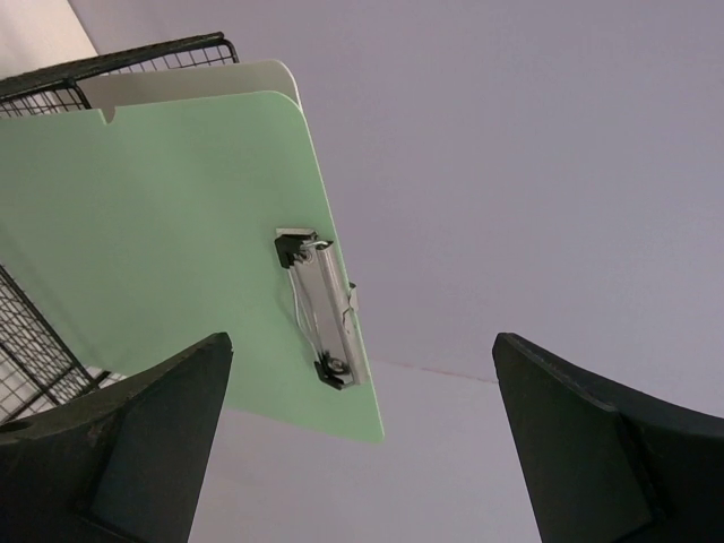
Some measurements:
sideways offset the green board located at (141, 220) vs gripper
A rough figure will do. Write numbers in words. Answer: Left: twelve centimetres
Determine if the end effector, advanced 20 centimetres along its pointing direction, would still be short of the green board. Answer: No
